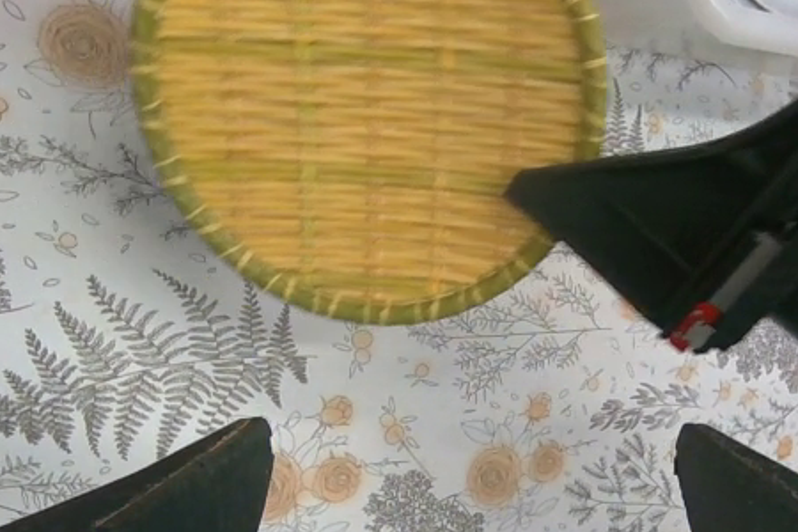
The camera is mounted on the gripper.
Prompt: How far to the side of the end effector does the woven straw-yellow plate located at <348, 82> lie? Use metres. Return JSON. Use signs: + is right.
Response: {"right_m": -0.05}

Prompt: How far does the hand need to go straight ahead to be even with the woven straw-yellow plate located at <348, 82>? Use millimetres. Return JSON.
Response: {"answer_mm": 164}

